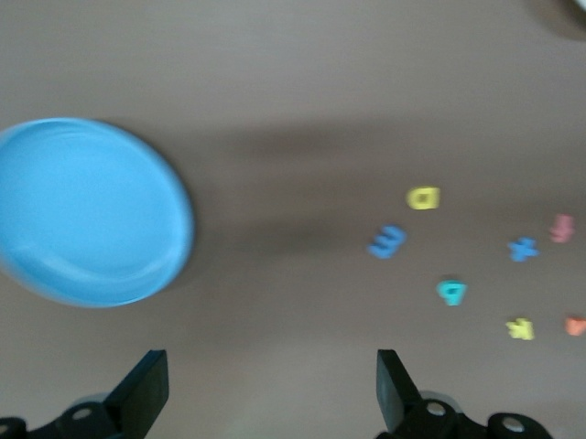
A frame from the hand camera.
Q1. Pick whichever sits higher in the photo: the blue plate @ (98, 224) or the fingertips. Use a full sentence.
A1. In the photo, the blue plate @ (98, 224) appears higher than the fingertips.

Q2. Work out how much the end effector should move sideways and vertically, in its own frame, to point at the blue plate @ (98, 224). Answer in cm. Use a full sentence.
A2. The in-plane displacement from the gripper axis to the blue plate @ (98, 224) amounts to 19.5 cm left and 4.3 cm up.

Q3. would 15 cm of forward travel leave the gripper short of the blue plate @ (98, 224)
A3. Yes

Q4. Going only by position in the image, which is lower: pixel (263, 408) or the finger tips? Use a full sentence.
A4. In the image, pixel (263, 408) appears lower than the finger tips.

